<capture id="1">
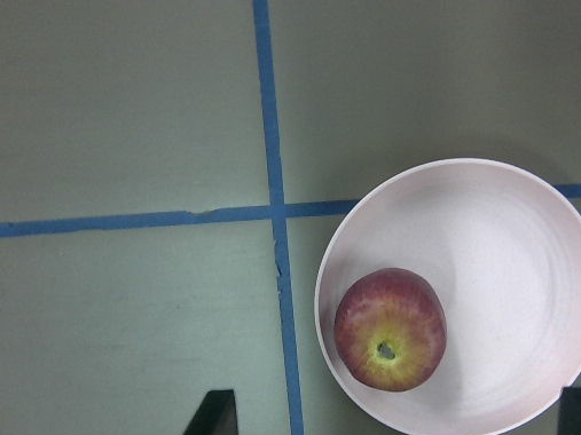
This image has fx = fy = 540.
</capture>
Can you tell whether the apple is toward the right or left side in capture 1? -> Right
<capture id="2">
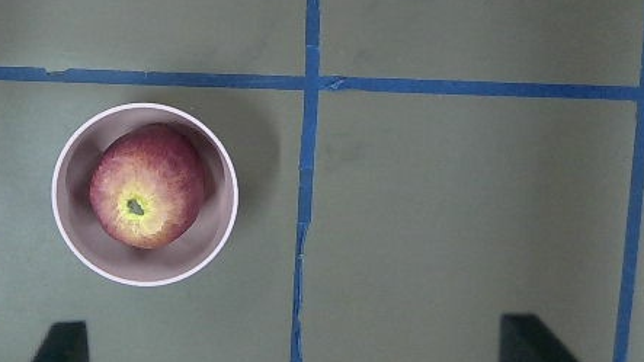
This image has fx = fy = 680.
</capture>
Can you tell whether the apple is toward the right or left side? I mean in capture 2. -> Left
